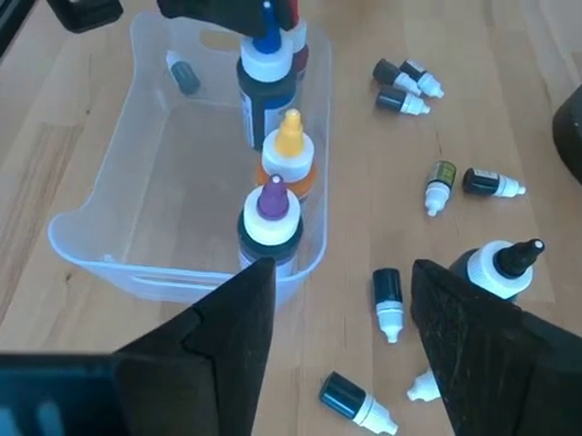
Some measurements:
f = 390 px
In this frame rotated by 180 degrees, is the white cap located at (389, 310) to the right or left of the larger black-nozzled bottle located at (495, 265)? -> right
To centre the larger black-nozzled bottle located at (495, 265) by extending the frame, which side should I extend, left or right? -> right
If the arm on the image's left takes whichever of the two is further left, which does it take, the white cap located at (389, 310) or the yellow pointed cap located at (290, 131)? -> the yellow pointed cap
